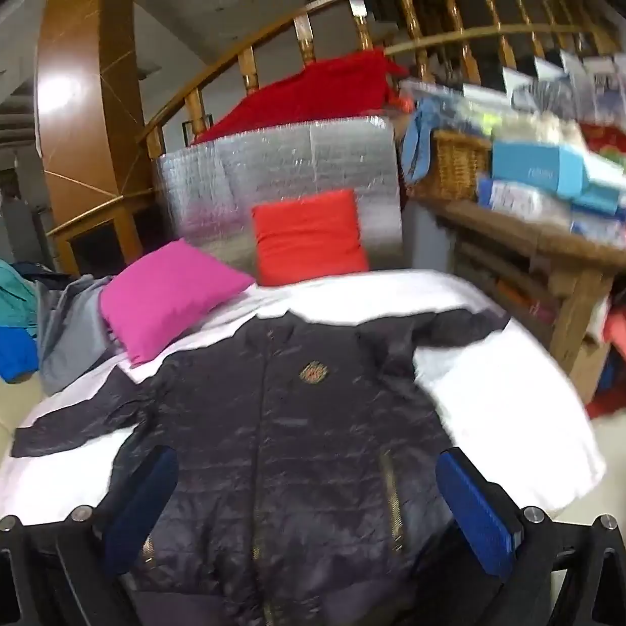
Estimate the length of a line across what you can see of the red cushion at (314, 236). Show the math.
Physical span ≈ 40.0 cm
Opposite edges: (255, 246), (360, 229)
Span in pixels = √((360 − 255)² + (246 − 229)²) = 106 px
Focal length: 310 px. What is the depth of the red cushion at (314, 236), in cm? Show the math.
Depth = focal length × physical span / span in pixels = 310 × 40.0 / 106 = 117.0 cm
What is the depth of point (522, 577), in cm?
4.2
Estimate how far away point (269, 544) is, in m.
0.317
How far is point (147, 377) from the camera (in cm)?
61.7
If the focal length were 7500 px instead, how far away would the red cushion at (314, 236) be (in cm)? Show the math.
Depth = focal length × physical span / span in pixels = 7500 × 40.0 / 106 = 2830.2 cm
